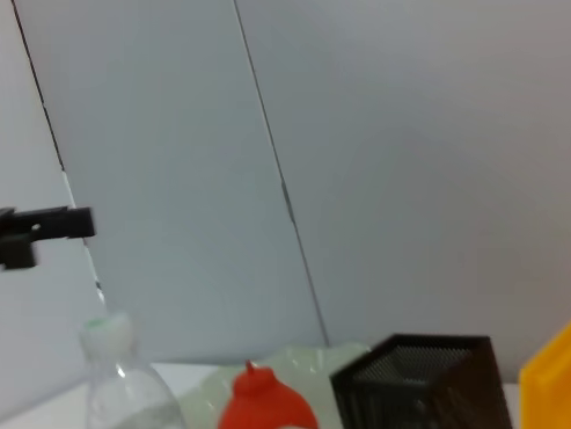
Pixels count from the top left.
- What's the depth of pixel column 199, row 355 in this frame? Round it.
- Approximately 38 inches
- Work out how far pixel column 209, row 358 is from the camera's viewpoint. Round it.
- Approximately 38 inches
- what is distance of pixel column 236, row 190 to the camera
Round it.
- Approximately 33 inches
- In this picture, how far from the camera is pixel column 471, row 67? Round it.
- Approximately 24 inches
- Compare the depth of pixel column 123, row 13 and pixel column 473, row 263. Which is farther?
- Pixel column 123, row 13
